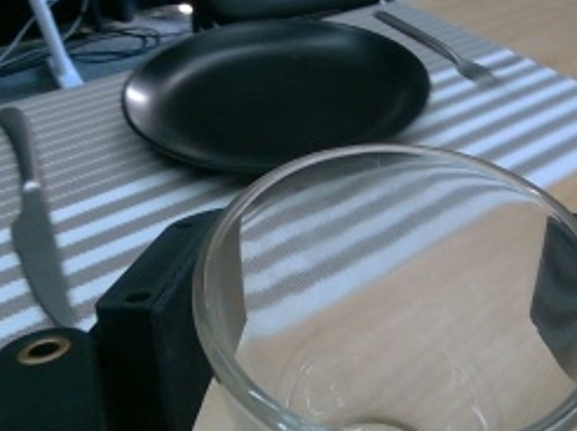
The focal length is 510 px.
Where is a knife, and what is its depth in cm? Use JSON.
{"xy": [34, 237], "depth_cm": 27.6}
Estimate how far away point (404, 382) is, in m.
0.152
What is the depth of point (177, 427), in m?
0.076
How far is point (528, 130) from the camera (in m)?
0.363
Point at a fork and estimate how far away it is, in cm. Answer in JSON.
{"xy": [472, 71], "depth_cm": 42.4}
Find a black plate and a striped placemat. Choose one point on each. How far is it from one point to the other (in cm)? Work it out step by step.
Black plate: pixel (263, 92), depth ~ 38.0 cm
Striped placemat: pixel (540, 122), depth ~ 37.0 cm
Gap in the image plane ~ 20.4 cm
Depth gap = 38.0 - 37.0 = 1.0 cm
Straight-line distance = sqrt(gap in the image plane**2 + depth gap**2) = sqrt(20.4**2 + 1.0**2) = 20.4 cm
